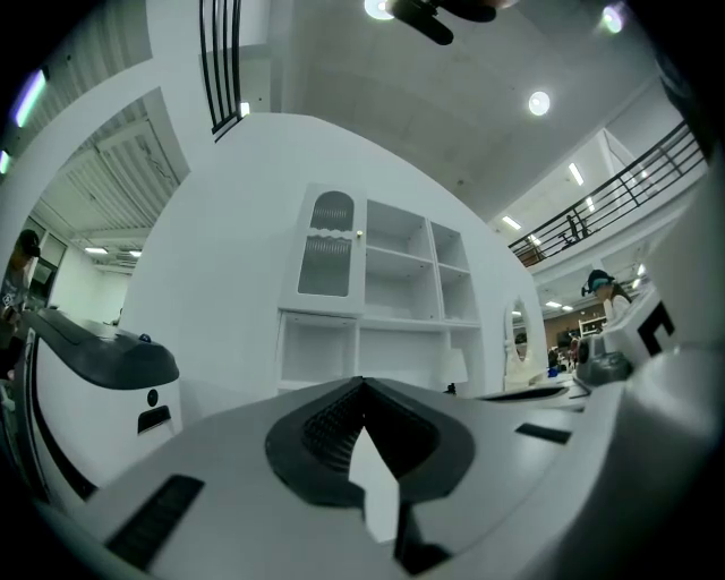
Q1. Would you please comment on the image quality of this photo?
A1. The image is brightly lit but somewhat soft, with strong fisheye distortion and dark corners.

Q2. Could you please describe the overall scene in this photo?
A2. A wide fisheye view shows a large indoor space with white walls, a white shelving unit and an upper level with dark railings. Pale robotic or gripper equipment fills the foreground, and a person is partly visible at the left edge. More people or equipment can be made out in the background on the right.

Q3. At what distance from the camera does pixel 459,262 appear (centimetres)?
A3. 99.8

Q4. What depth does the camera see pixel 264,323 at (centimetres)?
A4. 74.9

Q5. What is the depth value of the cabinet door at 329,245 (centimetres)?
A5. 67.7

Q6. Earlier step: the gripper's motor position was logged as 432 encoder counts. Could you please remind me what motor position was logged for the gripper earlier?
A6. 432 encoder counts

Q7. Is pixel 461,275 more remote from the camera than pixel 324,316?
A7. yep

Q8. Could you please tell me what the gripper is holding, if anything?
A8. Nothing that can be seen.

